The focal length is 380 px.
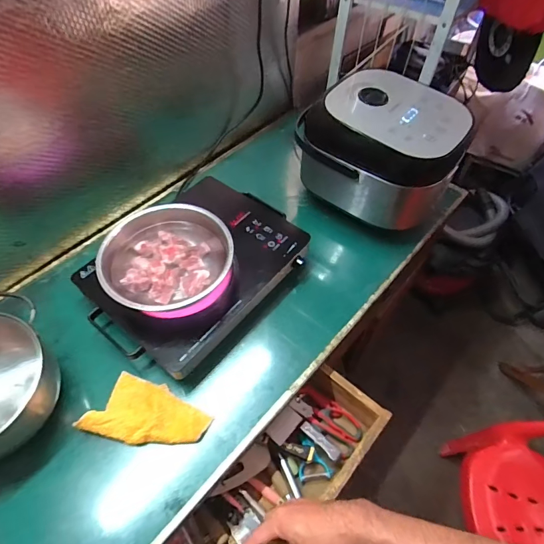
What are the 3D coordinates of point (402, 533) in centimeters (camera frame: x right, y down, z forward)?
(13.9, 27.7, 40.1)

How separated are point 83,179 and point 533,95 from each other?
1.813 m

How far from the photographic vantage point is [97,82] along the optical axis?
0.731 meters

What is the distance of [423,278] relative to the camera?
1.702 metres

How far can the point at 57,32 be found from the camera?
2.078 feet

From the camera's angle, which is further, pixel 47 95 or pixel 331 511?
pixel 47 95

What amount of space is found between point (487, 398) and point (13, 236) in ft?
6.155

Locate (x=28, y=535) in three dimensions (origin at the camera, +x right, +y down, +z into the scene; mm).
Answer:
(-355, 384, 556)

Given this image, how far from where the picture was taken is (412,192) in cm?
83.4

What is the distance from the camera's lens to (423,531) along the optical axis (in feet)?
1.314

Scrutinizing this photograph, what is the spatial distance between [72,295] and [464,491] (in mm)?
1247

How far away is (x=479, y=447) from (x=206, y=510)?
98.3cm

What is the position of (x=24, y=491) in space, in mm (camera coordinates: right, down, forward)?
(-376, 334, 579)

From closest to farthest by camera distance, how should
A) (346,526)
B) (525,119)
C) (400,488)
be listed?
1. (346,526)
2. (400,488)
3. (525,119)

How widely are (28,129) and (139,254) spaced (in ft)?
0.969

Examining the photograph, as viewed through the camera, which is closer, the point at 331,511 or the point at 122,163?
the point at 331,511

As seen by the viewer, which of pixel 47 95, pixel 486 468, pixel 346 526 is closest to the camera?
pixel 346 526

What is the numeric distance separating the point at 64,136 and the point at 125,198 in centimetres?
22.1

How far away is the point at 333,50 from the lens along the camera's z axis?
114.6 centimetres

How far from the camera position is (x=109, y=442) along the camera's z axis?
2.042ft

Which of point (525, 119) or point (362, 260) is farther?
point (525, 119)

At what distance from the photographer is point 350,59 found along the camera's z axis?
1.315 meters

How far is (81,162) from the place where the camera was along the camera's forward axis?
2.623 ft
